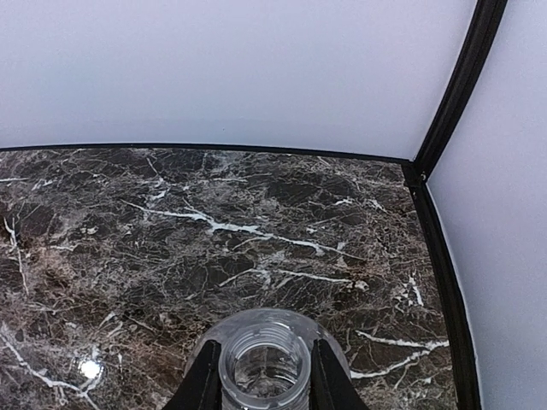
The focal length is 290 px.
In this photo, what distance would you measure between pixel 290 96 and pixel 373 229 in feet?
0.740

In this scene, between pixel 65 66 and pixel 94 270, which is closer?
pixel 94 270

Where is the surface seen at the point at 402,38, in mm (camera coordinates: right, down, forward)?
(188, -230, 327)

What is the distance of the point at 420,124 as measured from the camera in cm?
43.2

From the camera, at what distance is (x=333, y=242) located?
0.351 meters

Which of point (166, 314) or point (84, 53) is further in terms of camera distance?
point (84, 53)

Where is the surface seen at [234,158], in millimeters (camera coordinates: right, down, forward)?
(-47, -72, 441)

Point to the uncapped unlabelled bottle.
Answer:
(262,363)

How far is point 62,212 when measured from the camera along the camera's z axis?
1.185 ft

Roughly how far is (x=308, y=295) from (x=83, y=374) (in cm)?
26.1

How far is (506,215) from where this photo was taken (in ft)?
0.924

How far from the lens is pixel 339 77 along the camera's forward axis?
385mm

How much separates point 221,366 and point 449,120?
47.3 centimetres

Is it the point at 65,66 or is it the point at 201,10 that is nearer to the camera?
the point at 201,10

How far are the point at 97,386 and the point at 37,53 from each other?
49.5 centimetres

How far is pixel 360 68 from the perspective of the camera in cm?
37.1

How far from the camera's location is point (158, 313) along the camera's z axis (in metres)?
0.284

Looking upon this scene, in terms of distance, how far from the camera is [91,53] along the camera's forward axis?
0.351m
